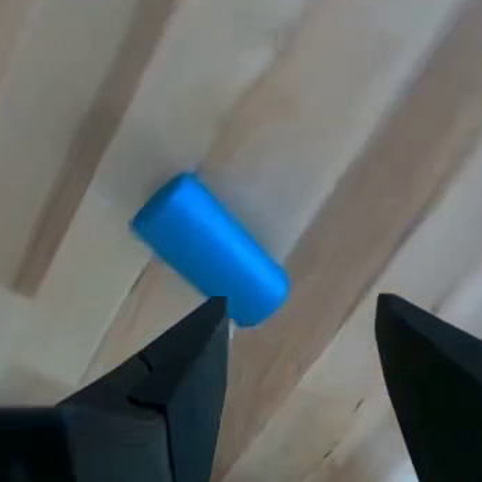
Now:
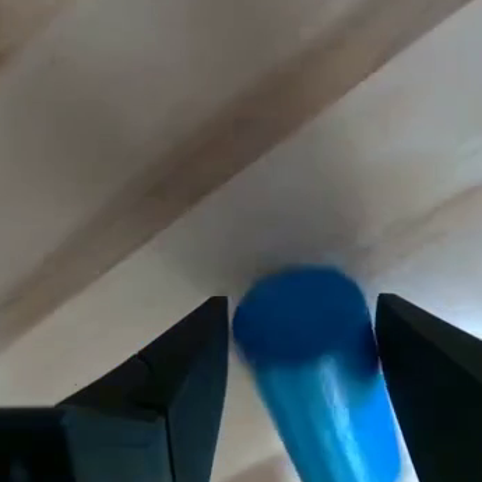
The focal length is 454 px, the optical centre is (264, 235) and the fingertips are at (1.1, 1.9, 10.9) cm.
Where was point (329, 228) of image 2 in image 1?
[178, 151]
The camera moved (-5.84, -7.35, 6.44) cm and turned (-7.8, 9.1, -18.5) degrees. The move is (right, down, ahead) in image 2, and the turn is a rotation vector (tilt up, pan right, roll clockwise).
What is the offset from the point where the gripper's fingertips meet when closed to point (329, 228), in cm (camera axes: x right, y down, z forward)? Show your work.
Same point in image 1: (178, 151)
Lens distortion: small
With the camera's turn undone = (178, 151) rotated by (7.8, -9.1, 18.5) degrees = (141, 44)
Shift in x = 141 - 329 = -188 px
Pixels from centre = 141 - 264 = -123 px
Depth = (focal length * move right - pixels from centre * move ahead) / shift = (454 * (-5.84) - (-123) * 6.44) / (-188) = (-2651.36 - (-792.12)) / (-188) = -1859.24 / (-188) = 9.9 cm
Right of the camera = (x - centre x) * depth / focal length = (329 - 264) * 9.9 / 454 = 1.4 cm
Down from the camera = (y - centre y) * depth / focal length = (228 - 235) * 9.9 / 454 = -0.2 cm
From the fingertips = (right, down, depth) - fingertips = (1.4, -0.2, 9.9) - (1.1, 1.9, 10.9) = (0.3, -2.1, -1.0) cm
Between the fingers? no
